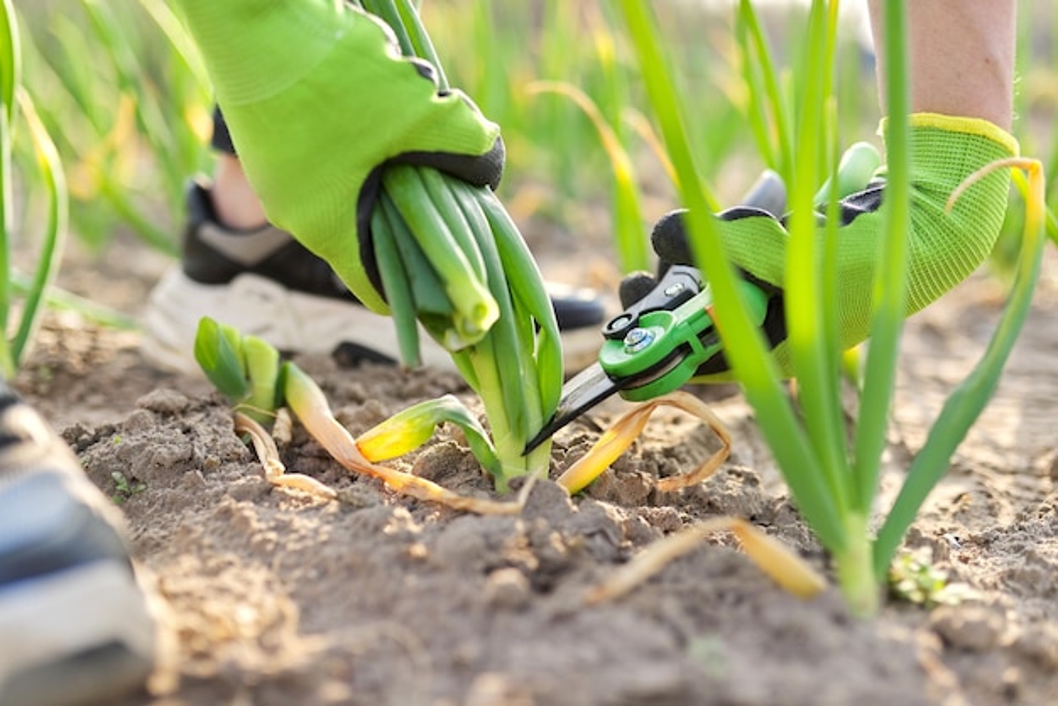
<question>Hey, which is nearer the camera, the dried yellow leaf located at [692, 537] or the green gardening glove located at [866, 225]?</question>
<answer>It's the dried yellow leaf.</answer>
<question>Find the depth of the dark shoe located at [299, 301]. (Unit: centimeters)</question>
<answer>Around 108.8 cm.</answer>
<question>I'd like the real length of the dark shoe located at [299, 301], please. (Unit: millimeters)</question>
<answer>I'd say 284 mm.</answer>
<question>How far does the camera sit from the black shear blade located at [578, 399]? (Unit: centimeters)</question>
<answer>That's 78.8 cm.</answer>
